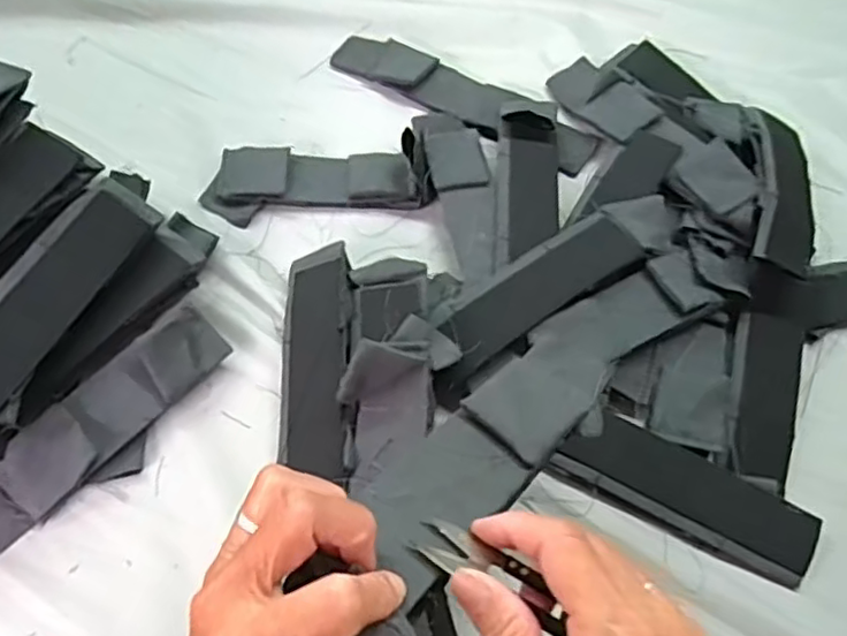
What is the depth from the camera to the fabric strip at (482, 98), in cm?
59.3
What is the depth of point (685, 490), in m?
0.438
